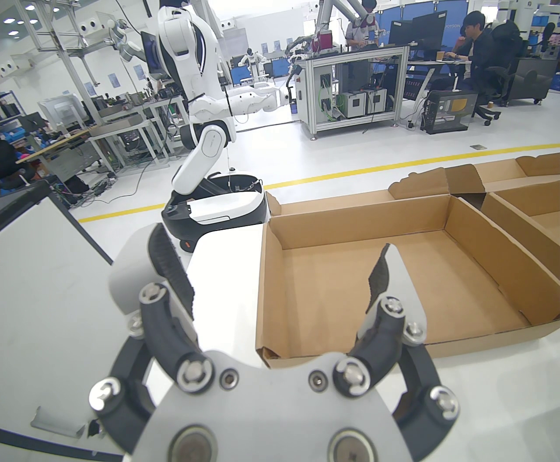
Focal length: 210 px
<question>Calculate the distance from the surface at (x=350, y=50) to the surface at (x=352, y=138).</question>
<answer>1.02 m</answer>
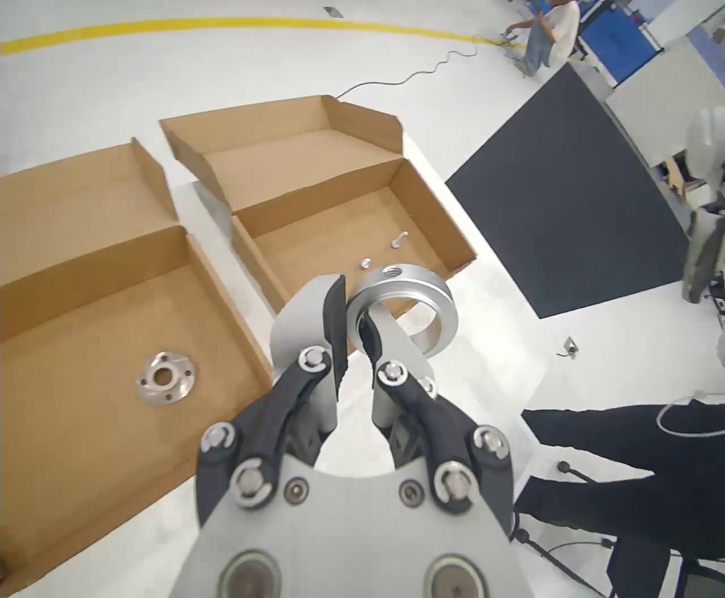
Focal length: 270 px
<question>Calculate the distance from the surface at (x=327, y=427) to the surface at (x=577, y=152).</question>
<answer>1.14 m</answer>
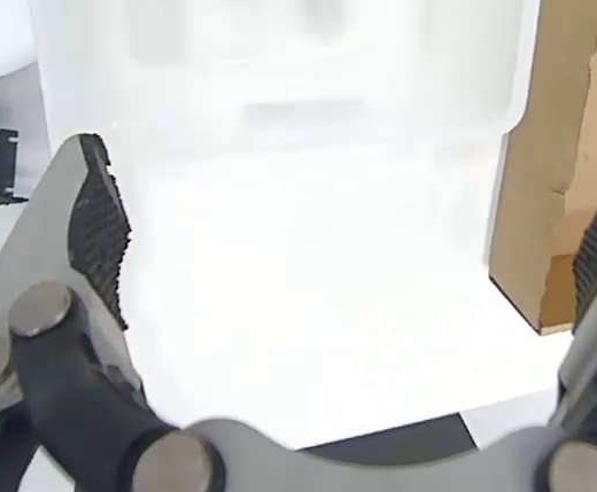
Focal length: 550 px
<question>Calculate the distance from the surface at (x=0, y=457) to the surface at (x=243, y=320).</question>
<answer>0.31 m</answer>
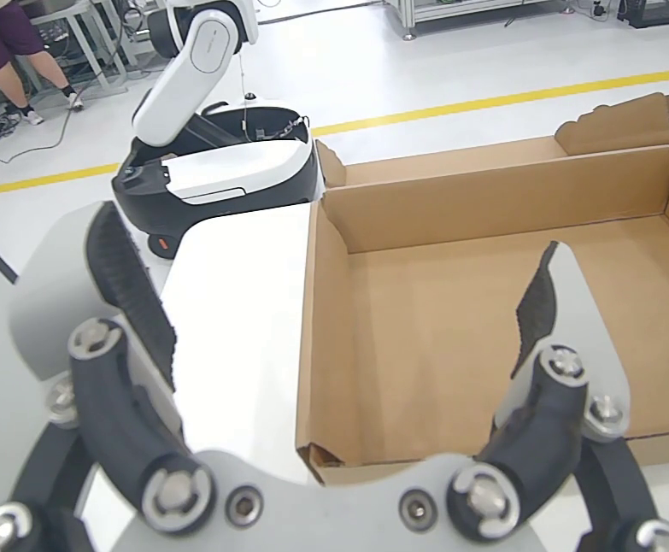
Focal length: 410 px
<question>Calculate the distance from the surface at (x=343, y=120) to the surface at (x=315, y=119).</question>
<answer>0.16 m</answer>
